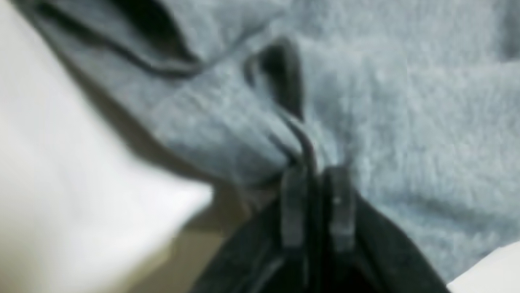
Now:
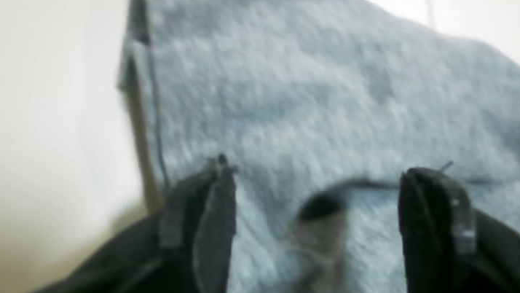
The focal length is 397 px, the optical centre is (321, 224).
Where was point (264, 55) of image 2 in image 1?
out of view
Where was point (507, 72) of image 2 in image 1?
out of view
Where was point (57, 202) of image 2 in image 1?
out of view
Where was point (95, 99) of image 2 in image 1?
out of view
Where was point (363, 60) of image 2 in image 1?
out of view
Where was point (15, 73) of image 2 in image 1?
out of view
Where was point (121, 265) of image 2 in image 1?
on the gripper
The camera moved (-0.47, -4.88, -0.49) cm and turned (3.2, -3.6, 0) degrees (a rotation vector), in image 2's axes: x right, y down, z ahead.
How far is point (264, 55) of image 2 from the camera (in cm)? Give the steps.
In image 1: out of view, so can't triangulate
Estimated depth ≈ 12.8 cm
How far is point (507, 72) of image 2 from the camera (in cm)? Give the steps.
In image 1: out of view, so can't triangulate
Estimated depth ≈ 15.9 cm
